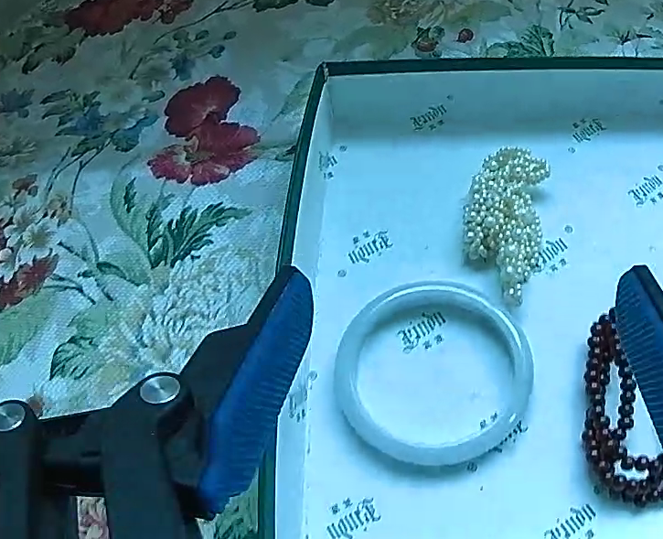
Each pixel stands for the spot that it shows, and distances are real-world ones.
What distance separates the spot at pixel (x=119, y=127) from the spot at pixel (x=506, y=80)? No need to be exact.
0.23 meters

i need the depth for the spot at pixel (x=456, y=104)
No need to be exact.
0.25 meters

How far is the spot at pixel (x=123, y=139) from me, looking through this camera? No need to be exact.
0.31 meters

